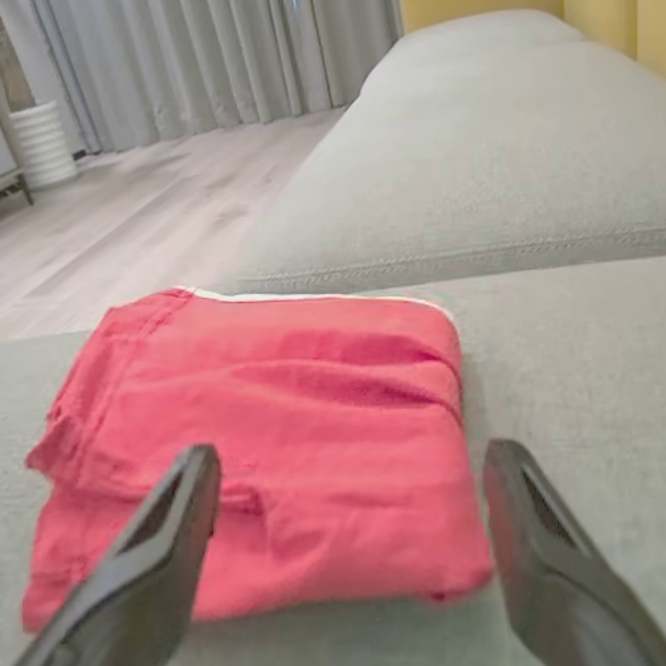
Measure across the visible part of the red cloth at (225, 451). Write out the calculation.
Physical size ~ 15.5 cm
Edge pixels: (27, 465), (462, 436)
Apparent size = sqrt((462 - 27)**2 + (465 - 436)**2) = 436 px
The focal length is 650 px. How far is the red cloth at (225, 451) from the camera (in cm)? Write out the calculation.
Depth = focal length * physical size / apparent size = 650 * 15.5 / 436 = 23.1 cm
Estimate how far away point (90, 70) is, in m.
3.580
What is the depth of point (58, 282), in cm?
188.0
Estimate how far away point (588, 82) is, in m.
0.932
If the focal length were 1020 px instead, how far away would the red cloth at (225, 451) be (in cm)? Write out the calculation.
Depth = focal length * physical size / apparent size = 1020 * 15.5 / 436 = 36.3 cm
